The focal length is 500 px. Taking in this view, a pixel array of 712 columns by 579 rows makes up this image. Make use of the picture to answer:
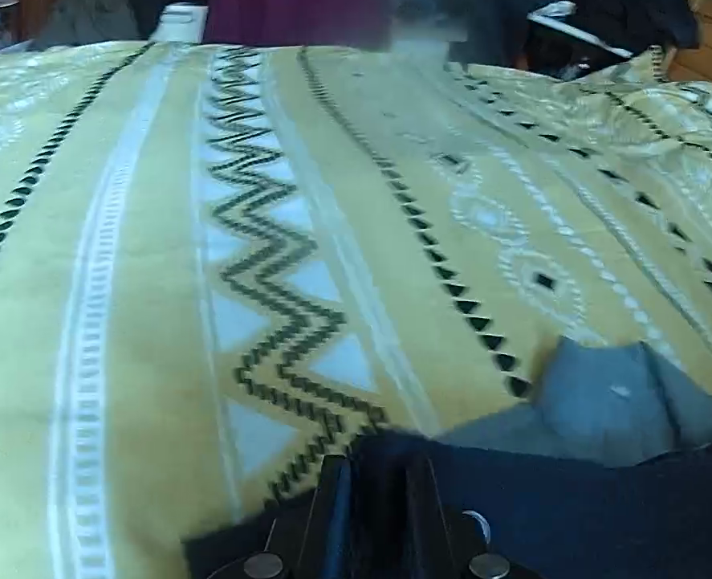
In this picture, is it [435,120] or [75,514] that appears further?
[435,120]

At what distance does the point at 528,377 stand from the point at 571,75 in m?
1.21

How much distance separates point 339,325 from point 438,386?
6.5 centimetres

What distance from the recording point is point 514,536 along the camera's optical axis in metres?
0.17

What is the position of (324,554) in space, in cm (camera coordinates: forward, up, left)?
(7.6, -4.5, 0.6)

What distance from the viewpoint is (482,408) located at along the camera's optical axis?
254 millimetres

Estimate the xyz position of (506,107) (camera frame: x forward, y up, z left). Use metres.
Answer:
(0.829, 0.336, -0.266)

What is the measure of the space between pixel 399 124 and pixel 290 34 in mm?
654

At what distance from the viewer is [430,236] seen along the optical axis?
381 mm

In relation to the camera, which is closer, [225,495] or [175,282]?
[225,495]

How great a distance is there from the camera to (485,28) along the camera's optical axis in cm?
114.8

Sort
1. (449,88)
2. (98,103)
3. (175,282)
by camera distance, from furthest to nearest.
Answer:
(449,88)
(98,103)
(175,282)

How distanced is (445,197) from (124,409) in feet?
1.08

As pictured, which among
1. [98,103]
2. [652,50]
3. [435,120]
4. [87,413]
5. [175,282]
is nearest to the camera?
[87,413]

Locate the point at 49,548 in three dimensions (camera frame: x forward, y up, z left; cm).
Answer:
(14.5, -9.4, 12.0)

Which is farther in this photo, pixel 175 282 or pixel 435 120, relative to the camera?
pixel 435 120

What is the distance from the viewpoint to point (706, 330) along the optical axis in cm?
38.1

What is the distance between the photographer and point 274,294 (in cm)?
28.9

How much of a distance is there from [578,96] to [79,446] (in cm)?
117.5

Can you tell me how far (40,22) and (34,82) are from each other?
91.7 cm

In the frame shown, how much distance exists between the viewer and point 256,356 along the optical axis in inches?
9.76

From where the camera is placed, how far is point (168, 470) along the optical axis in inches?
7.33

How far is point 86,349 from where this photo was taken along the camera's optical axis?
0.738 feet
